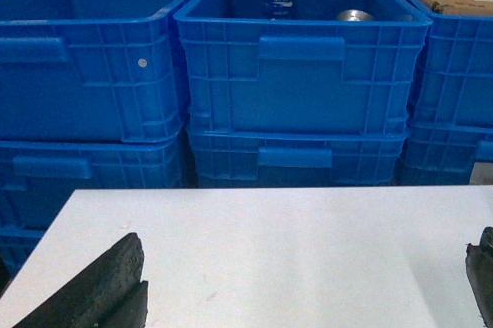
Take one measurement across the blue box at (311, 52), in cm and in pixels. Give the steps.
Physical size ~ 28.9 cm
Endpoints: (185, 50), (417, 54)
Size in the image = sqrt((417 - 185)**2 + (54 - 50)**2) = 232 px
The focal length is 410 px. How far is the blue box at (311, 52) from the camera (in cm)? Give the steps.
Depth = focal length * physical size / size in the image = 410 * 28.9 / 232 = 51.1 cm
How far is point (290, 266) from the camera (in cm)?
42.8
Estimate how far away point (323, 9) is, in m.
0.867
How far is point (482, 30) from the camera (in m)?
0.518
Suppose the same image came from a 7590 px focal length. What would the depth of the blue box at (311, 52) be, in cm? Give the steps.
Depth = focal length * physical size / size in the image = 7590 * 28.9 / 232 = 945.5 cm
